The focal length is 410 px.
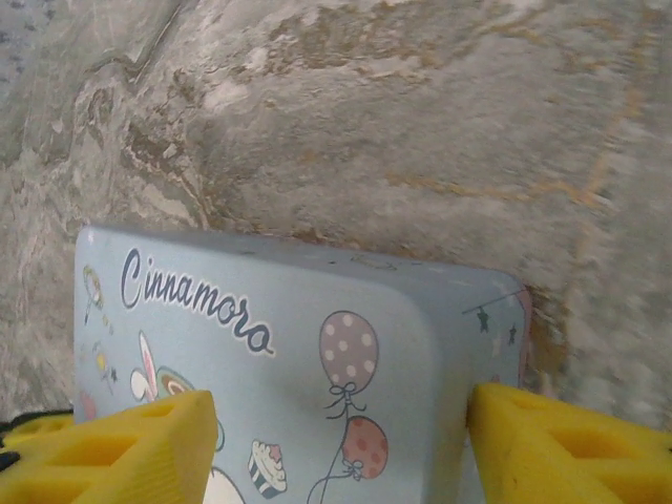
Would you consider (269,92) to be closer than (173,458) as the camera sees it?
No

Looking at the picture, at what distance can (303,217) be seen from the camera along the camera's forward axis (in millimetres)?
195

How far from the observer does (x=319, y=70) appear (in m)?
0.19

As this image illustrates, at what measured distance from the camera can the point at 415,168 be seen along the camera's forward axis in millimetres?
158

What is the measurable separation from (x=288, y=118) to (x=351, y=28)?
0.05 metres

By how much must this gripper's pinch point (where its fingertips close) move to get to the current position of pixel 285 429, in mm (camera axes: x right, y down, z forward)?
(-14, 7, 4)

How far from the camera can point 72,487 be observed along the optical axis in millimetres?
59

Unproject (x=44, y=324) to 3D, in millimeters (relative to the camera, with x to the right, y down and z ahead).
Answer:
(-315, 78, 437)

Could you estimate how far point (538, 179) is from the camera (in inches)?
5.16

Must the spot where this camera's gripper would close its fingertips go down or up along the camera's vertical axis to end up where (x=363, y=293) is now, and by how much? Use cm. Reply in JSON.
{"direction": "up", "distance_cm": 2.7}

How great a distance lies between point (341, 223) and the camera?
0.18 meters

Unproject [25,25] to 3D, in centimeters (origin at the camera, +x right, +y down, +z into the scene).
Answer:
(-33.7, -24.5, 43.9)

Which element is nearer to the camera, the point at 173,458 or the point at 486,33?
the point at 173,458

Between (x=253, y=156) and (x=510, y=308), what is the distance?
153mm

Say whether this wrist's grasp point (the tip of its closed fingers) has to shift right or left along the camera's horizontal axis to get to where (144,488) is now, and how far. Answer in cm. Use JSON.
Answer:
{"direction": "left", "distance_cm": 3.1}

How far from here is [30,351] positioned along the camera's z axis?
469 millimetres

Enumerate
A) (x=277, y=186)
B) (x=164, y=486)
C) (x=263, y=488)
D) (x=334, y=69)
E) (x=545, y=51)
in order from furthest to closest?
(x=277, y=186) > (x=334, y=69) > (x=545, y=51) > (x=263, y=488) > (x=164, y=486)

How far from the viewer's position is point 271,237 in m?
0.21

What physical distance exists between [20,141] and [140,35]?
0.959 feet

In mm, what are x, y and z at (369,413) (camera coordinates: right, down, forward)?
(6, 32, 82)

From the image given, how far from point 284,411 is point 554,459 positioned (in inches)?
2.31

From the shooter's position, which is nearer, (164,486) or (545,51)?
(164,486)

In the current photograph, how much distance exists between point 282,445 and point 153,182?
236mm

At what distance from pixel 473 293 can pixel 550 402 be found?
0.090 feet

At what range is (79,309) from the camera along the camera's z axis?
178 millimetres

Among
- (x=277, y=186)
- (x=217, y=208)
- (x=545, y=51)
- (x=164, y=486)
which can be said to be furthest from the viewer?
(x=217, y=208)

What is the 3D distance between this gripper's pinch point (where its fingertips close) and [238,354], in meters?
0.03
